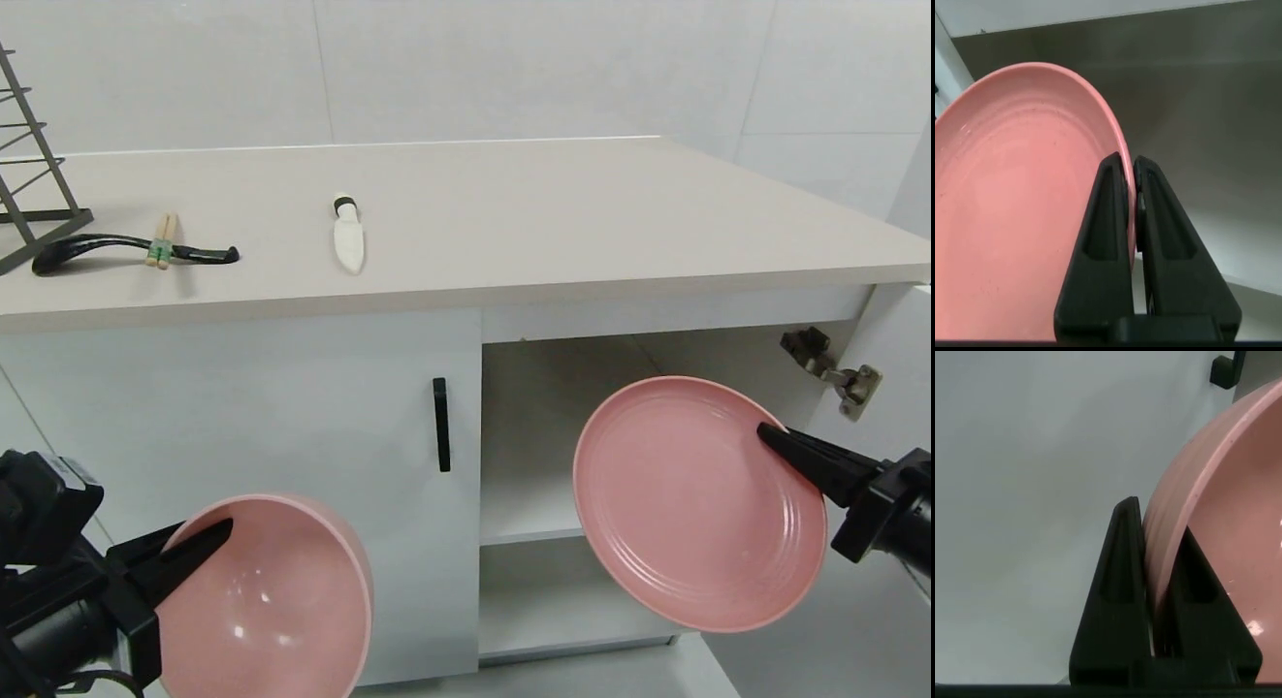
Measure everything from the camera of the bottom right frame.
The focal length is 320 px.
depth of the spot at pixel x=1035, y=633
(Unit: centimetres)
Around 34.5 centimetres.
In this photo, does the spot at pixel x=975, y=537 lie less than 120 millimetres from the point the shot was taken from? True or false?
False.
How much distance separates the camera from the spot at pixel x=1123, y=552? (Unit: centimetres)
Around 9.5 centimetres.
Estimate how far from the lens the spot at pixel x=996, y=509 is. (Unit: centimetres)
Around 20.8 centimetres.
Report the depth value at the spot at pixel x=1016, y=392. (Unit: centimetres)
Around 16.9 centimetres.
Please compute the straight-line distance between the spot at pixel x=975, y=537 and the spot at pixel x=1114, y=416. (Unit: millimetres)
Around 127 millimetres.
